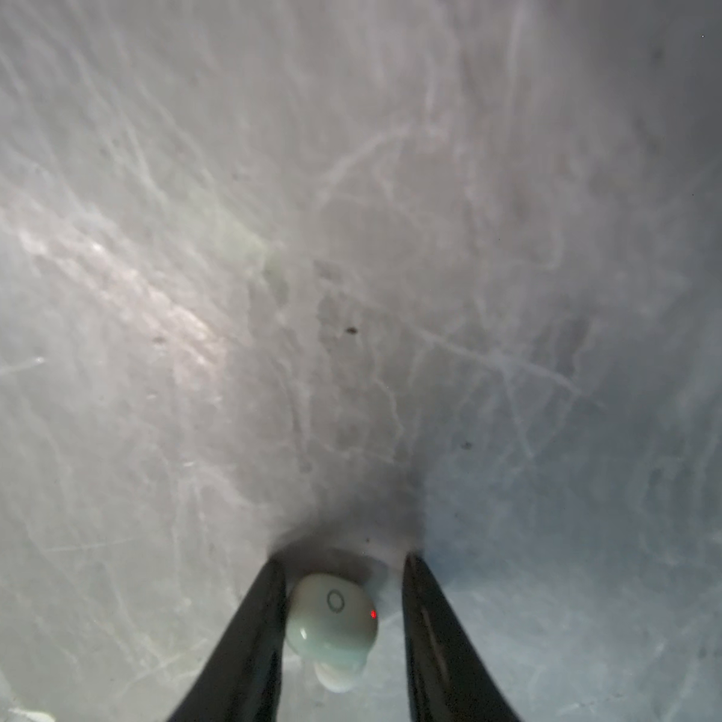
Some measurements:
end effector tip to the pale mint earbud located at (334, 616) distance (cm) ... 0.9
